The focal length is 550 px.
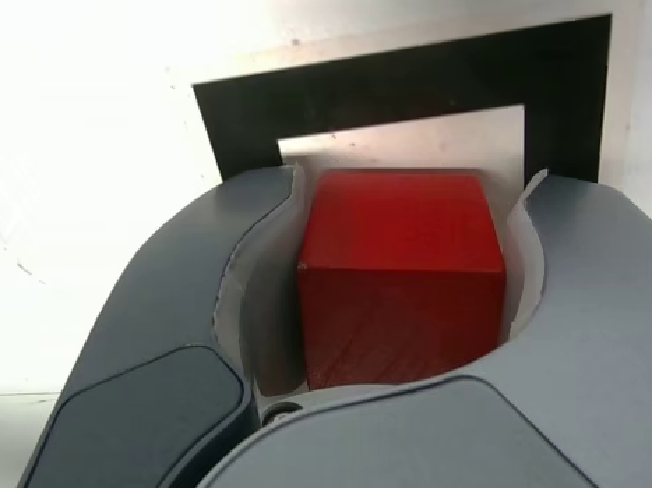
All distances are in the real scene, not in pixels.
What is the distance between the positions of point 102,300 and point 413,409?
0.480 feet

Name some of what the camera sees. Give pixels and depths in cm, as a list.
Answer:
- red cube (404, 271): 10.7 cm

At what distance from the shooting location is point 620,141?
135mm

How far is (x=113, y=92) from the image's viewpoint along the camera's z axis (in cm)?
13.7

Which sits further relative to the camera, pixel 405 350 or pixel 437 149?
pixel 437 149

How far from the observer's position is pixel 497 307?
10.9 cm

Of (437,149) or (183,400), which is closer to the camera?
(183,400)

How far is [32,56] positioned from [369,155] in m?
0.090

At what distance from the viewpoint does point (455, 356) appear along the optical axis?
0.379ft

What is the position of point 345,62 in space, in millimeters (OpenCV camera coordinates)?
(5, -43, 129)

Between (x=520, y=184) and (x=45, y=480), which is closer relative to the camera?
(x=45, y=480)

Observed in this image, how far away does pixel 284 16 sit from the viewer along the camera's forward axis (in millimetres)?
123

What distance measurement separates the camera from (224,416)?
0.219ft

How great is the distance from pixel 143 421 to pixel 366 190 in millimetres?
81

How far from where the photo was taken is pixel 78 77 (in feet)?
0.445

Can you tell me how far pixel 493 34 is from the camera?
12.2 centimetres

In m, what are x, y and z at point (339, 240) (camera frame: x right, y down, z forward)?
(0.003, -0.001, 0.115)

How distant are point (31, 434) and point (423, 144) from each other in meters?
0.207
